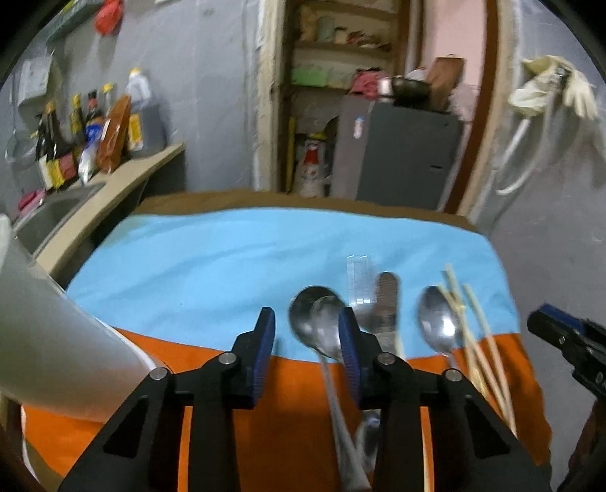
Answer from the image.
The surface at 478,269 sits 8 inches from the camera.
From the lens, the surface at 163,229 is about 8 inches away.
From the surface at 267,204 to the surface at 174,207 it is 5 inches.
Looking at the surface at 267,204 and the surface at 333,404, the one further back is the surface at 267,204.
